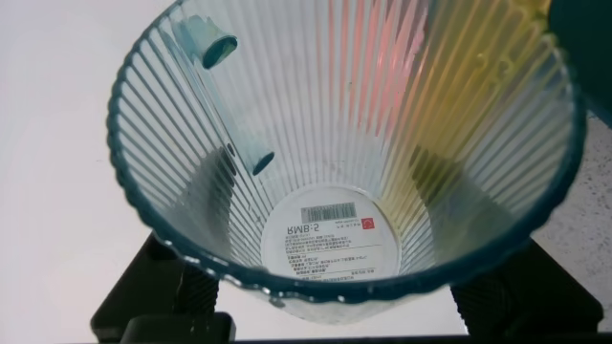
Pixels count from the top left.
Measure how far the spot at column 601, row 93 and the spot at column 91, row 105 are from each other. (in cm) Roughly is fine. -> It comes to 35 cm.
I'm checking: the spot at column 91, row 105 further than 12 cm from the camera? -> Yes.
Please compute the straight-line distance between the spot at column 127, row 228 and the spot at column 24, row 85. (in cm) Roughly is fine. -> About 16 cm.
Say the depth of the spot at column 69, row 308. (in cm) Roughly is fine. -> 31 cm, roughly.
